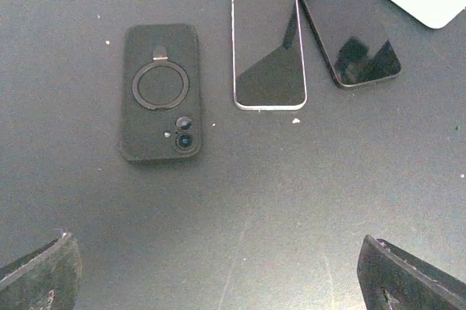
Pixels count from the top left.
To face the black bare phone near (349, 29) head-on, the hand should translate 13.7 cm right and 4.7 cm up.
Seen from the gripper's frame, the fingertips reach the silver-edged bare phone near (269, 47) by moving 5.0 cm right, 2.9 cm up and 26.5 cm forward.
I need to move sideways to line up with the black case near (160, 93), and the move is 5.9 cm left.
